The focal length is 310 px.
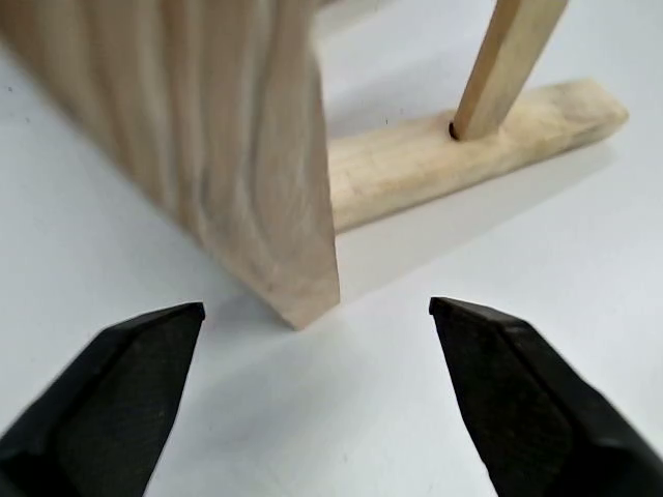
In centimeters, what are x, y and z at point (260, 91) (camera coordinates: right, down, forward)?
(-1.3, -3.5, 6.0)

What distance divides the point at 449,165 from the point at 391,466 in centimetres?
14.9

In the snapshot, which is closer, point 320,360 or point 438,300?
point 438,300

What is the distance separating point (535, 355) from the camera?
6.0 cm

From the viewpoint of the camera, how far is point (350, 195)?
16.1 centimetres

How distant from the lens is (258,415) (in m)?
0.14

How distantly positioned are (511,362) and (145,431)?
78 millimetres

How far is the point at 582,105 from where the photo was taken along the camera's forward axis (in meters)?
0.19

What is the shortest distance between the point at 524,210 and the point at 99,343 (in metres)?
0.20

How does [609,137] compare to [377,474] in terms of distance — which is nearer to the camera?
[377,474]

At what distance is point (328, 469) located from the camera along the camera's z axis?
133 mm

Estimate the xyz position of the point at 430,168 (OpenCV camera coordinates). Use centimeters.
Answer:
(5.5, -5.7, 16.8)

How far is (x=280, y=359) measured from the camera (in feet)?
0.49

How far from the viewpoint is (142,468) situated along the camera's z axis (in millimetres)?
67

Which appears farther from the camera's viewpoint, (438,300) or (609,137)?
(609,137)

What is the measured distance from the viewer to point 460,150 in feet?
0.56

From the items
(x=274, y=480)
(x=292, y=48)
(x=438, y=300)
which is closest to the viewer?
(x=292, y=48)

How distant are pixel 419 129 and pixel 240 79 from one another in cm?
14.3

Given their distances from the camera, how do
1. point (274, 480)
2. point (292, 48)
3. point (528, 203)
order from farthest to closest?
point (528, 203)
point (274, 480)
point (292, 48)

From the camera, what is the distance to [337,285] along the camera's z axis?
138mm

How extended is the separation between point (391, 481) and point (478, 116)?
0.576ft

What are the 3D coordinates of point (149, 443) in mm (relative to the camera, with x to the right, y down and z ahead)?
(-40, 38, 71)

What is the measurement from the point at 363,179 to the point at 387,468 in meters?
0.13
